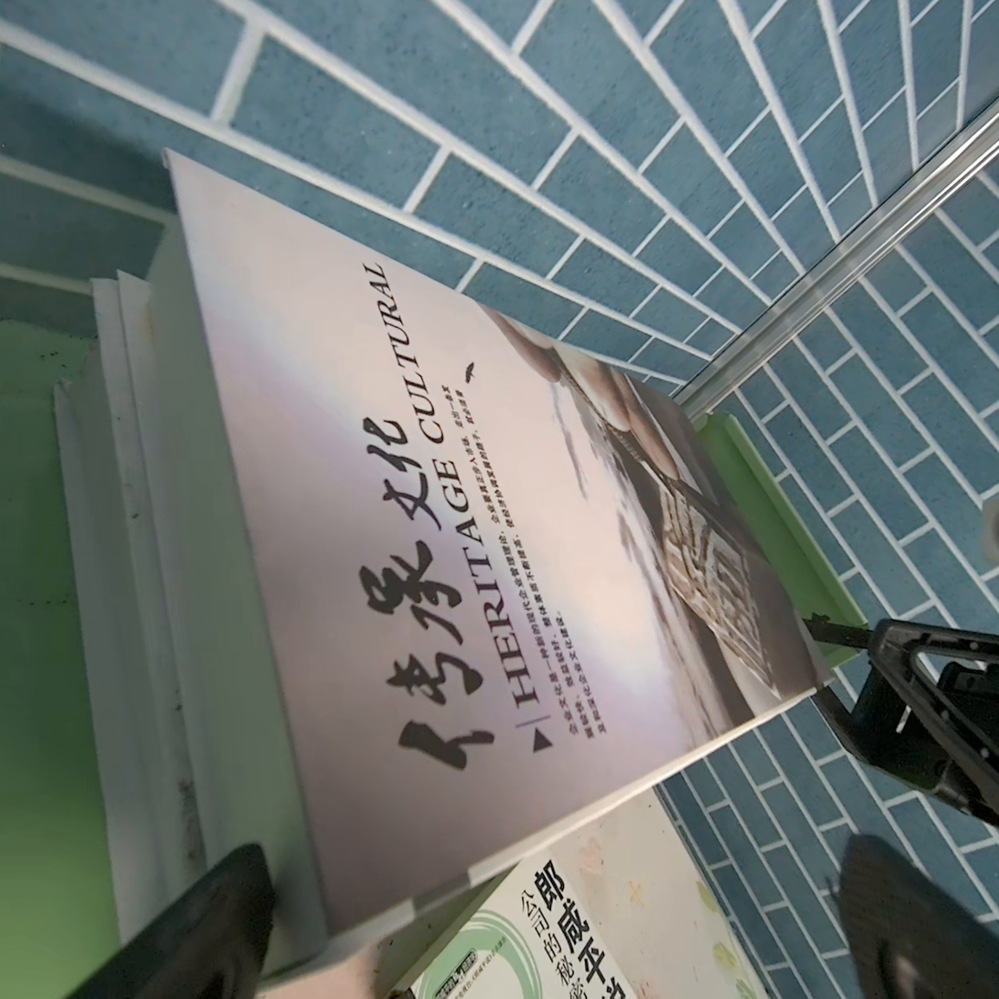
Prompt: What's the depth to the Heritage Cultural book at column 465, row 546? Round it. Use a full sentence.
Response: The estimated depth of the Heritage Cultural book at column 465, row 546 from the camera is 6 inches.

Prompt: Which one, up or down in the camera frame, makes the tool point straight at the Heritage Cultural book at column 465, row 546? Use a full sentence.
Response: For pointing at the Heritage Cultural book at column 465, row 546, the required shift in the wrist image is up.

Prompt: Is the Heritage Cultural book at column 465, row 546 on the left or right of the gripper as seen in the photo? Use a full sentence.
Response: To grasp the Heritage Cultural book at column 465, row 546, the jaws have to slide left.

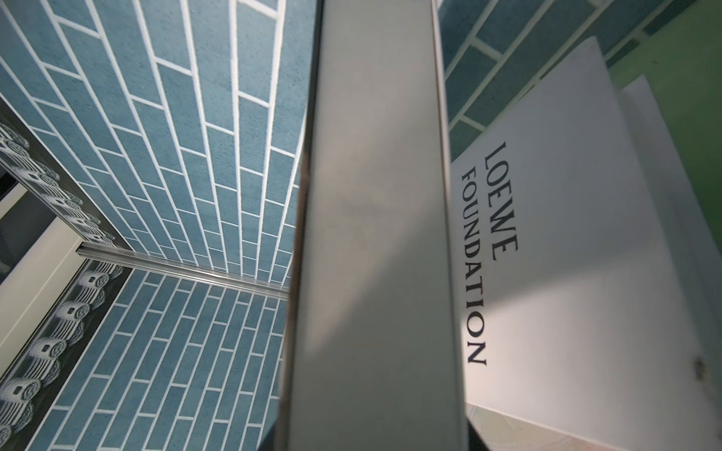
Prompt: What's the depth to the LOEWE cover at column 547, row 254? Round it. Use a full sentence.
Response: The estimated depth of the LOEWE cover at column 547, row 254 from the camera is 5 inches.

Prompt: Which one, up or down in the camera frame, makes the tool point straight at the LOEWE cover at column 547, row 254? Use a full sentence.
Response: For pointing at the LOEWE cover at column 547, row 254, the required shift in the wrist image is up.

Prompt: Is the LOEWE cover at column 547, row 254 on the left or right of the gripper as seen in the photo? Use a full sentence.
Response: To grasp the LOEWE cover at column 547, row 254, the jaws have to slide right.

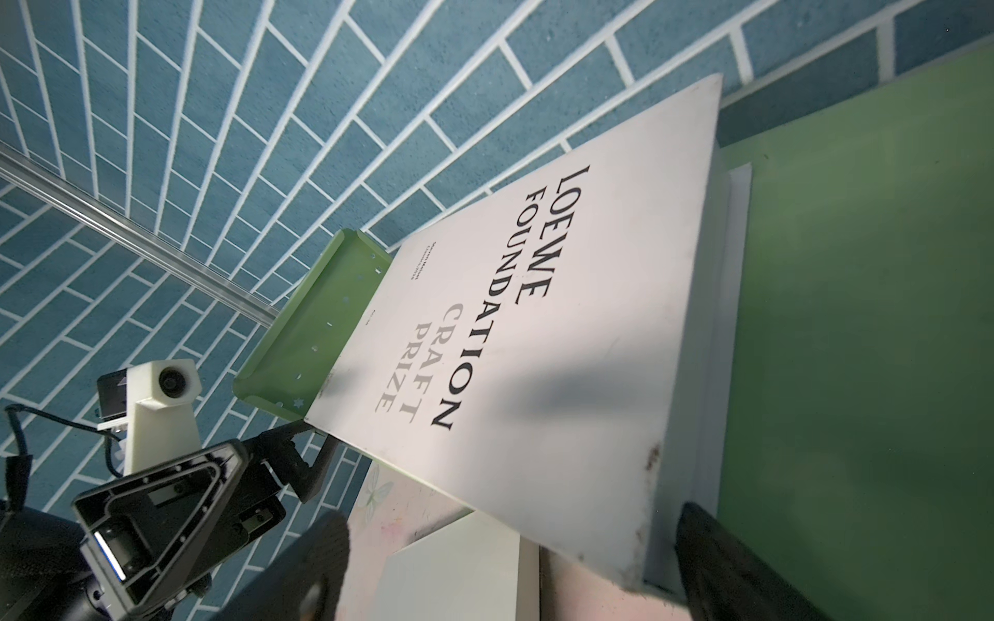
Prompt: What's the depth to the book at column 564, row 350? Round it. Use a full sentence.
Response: The estimated depth of the book at column 564, row 350 from the camera is 5 inches.

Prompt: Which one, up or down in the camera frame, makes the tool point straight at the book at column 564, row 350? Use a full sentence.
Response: For pointing at the book at column 564, row 350, the required shift in the wrist image is up.

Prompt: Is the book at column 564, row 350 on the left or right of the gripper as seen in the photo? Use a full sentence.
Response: To grasp the book at column 564, row 350, the jaws have to slide right.

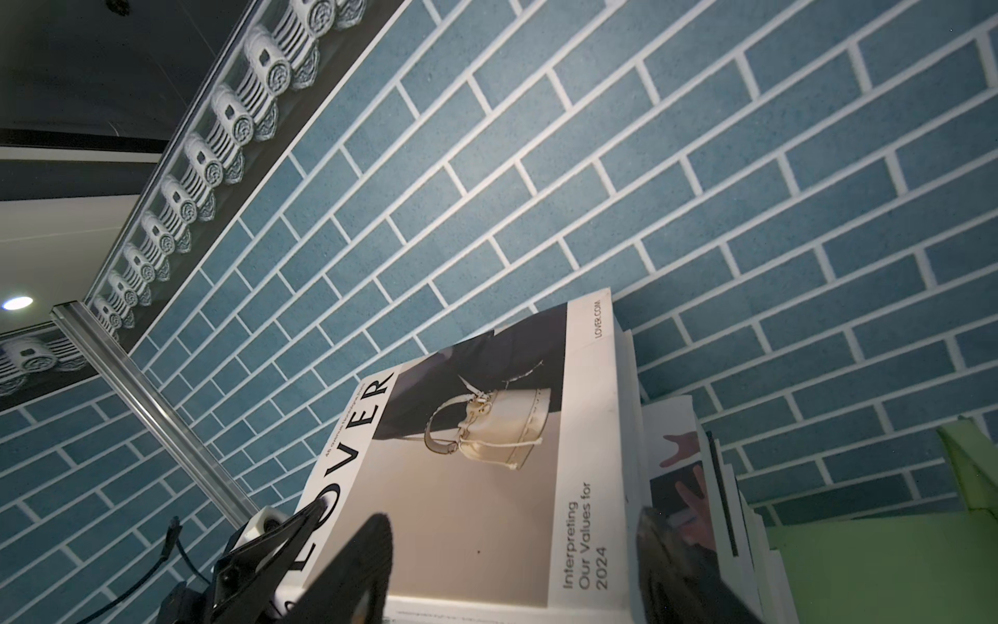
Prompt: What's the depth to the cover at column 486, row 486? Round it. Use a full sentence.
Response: The estimated depth of the cover at column 486, row 486 from the camera is 8 inches.

